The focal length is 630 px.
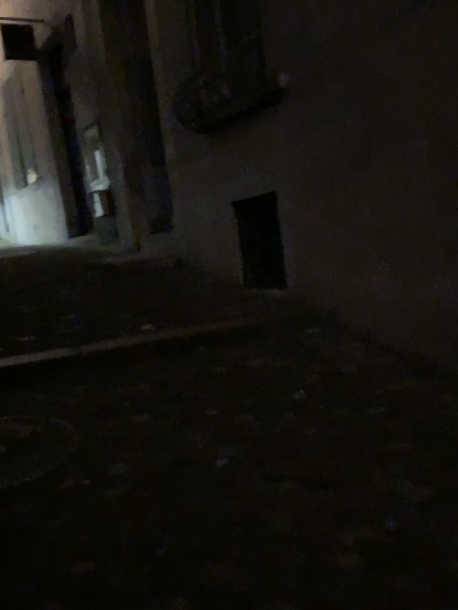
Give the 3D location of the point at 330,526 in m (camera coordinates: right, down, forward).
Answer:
(0.35, 0.77, 2.14)

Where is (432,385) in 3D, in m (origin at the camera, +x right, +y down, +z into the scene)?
(1.06, 0.42, 3.22)

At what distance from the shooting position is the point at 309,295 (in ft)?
14.7

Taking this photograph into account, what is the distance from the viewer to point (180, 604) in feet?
5.81

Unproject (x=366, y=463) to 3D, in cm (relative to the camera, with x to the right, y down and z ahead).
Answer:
(57, 66, 256)

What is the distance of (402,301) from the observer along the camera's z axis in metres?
3.53

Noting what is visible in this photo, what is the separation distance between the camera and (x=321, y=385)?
130 inches

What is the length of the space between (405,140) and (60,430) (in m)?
2.28

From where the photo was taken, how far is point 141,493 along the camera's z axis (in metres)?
2.34

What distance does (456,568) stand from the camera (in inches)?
75.8

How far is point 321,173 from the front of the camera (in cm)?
408

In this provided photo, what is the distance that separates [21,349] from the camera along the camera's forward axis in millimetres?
3878

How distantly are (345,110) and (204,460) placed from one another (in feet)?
7.55

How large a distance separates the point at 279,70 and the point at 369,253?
153 cm

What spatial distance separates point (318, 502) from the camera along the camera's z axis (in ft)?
7.50
